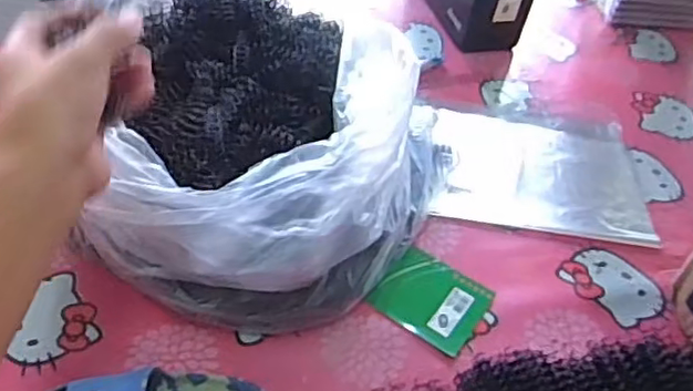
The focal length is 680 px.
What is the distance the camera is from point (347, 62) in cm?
57.7

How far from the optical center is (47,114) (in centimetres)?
29.2

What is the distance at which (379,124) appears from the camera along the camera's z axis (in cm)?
48.1

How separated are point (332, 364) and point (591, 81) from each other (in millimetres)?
522

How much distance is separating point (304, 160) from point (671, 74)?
2.142ft

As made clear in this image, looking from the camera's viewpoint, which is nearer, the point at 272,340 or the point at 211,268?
the point at 211,268

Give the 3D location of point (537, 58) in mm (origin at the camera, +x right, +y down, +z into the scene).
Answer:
(243, -176, 887)

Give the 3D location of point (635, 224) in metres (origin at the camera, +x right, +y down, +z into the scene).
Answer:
(0.279, 0.027, 0.687)

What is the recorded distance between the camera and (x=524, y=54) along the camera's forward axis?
891mm

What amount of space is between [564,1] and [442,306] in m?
0.63

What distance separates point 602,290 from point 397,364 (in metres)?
0.21

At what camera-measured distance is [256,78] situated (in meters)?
0.54

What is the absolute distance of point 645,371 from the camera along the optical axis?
0.49 meters

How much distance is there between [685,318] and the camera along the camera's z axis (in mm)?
601

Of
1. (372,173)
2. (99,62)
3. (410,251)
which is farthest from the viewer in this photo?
(410,251)

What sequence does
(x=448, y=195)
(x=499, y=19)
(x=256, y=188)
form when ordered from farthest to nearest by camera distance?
(x=499, y=19), (x=448, y=195), (x=256, y=188)

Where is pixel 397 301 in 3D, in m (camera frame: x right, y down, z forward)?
(0.042, 0.088, 0.580)

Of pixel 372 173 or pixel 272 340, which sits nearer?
pixel 372 173

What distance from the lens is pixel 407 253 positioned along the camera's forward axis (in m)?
0.61

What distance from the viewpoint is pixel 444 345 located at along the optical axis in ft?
1.83

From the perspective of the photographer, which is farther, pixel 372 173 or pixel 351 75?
pixel 351 75

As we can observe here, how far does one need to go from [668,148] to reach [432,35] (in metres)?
0.30

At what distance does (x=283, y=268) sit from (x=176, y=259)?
7.4 centimetres
